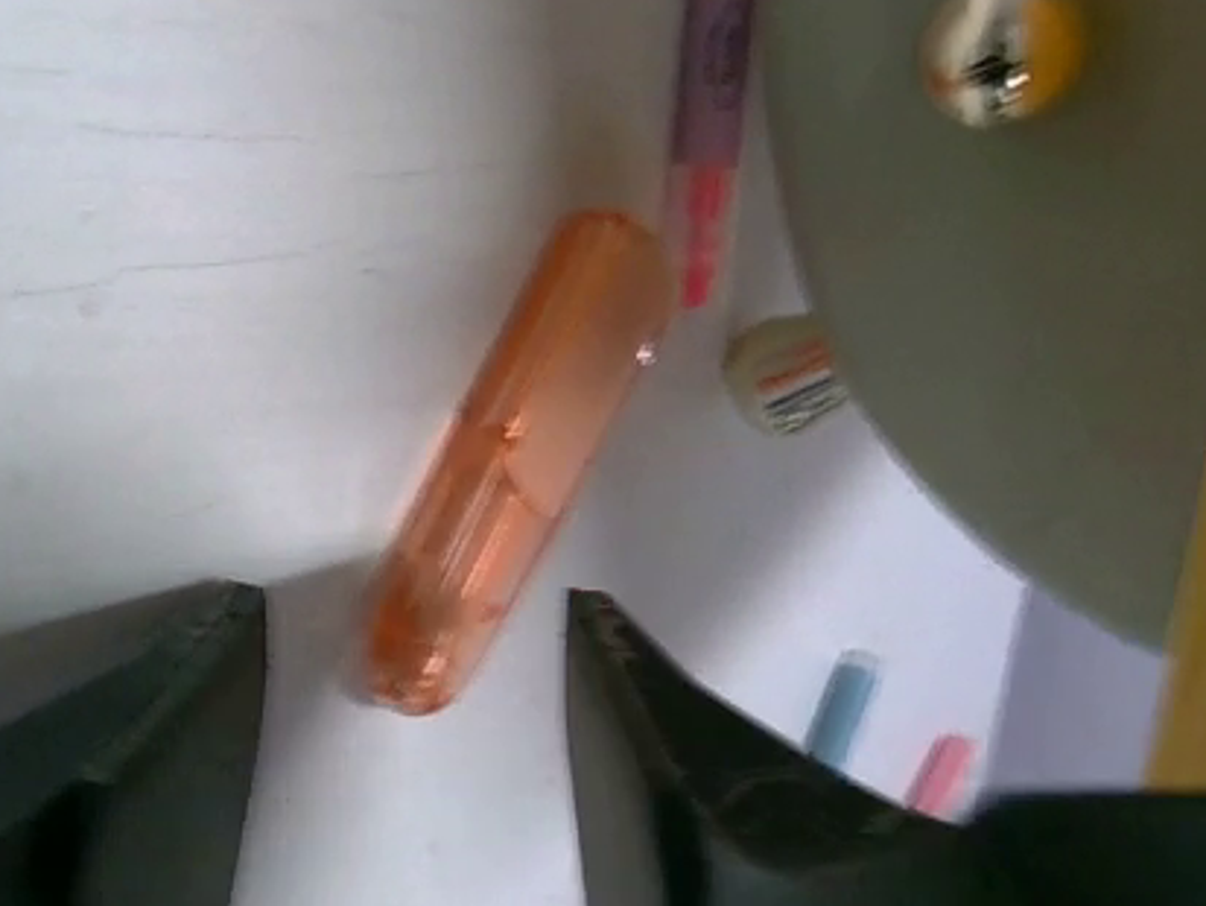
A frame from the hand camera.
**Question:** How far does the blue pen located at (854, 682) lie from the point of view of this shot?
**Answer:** 0.350 m

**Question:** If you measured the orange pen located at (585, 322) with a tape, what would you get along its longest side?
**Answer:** 0.086 m

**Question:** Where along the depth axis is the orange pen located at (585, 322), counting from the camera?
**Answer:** 0.182 m

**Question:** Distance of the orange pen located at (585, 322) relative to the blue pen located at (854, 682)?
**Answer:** 0.215 m

